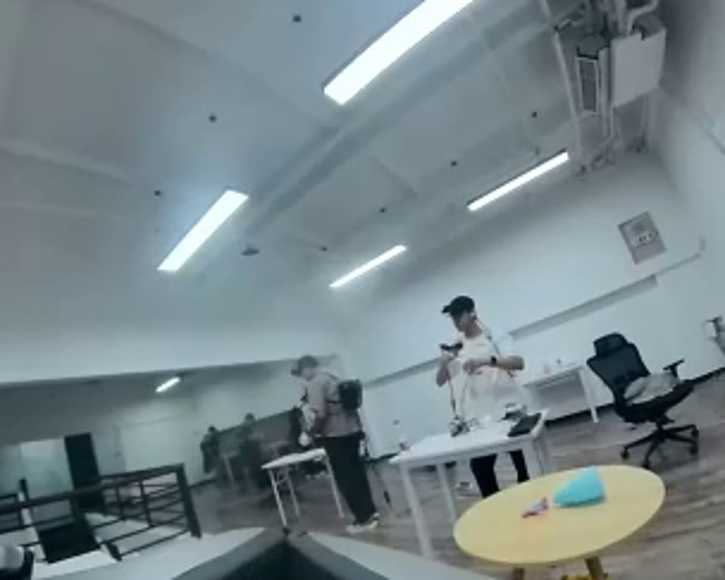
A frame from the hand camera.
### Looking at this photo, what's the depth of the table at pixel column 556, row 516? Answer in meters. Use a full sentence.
The photo places the table at pixel column 556, row 516 at a depth of 1.07 m.

